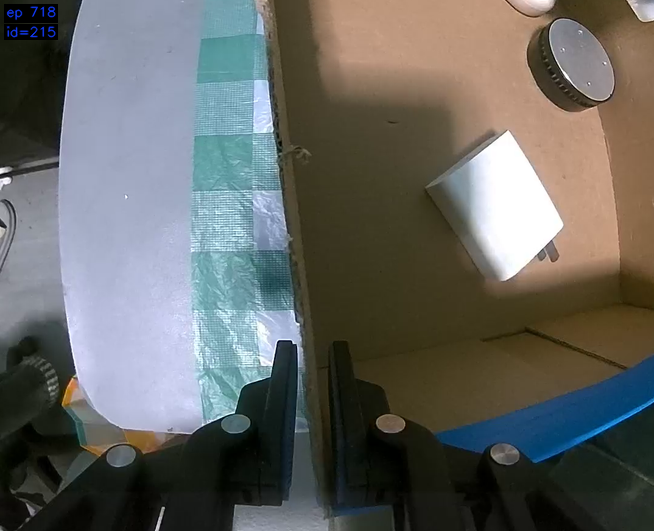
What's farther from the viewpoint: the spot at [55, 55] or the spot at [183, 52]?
The spot at [55, 55] is further away.
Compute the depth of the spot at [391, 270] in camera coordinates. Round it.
Roughly 19 cm.
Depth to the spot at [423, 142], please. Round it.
Approximately 19 cm.
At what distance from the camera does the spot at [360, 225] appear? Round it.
Estimated at 18 cm.
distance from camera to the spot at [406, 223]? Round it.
That's 19 cm.
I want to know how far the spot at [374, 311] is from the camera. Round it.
I'd say 19 cm.
